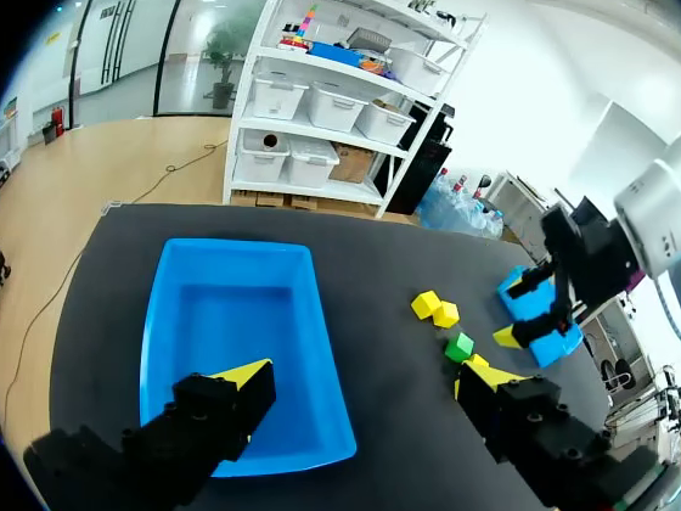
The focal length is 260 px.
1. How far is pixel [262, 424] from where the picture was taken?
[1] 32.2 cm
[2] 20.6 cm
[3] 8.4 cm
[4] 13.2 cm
[2] 20.6 cm
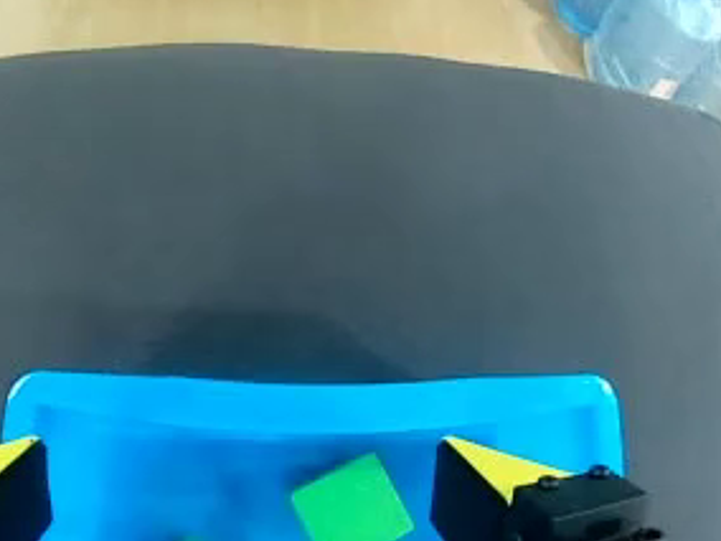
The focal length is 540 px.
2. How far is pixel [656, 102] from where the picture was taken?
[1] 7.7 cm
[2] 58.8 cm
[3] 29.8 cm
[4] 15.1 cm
[3] 29.8 cm
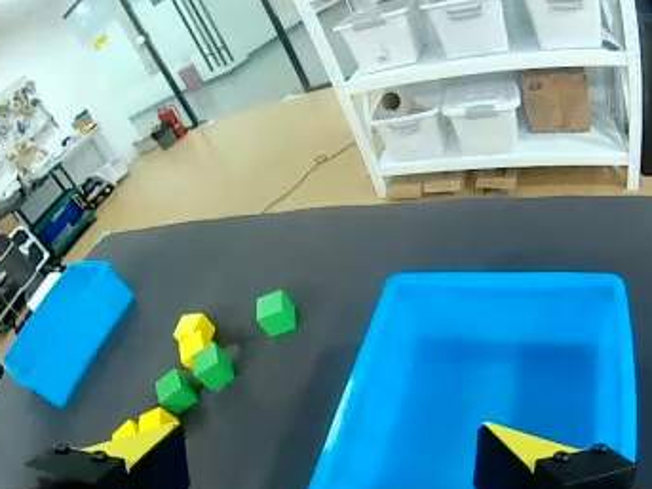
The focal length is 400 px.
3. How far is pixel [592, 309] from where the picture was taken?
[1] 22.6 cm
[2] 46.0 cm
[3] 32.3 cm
[1] 22.6 cm
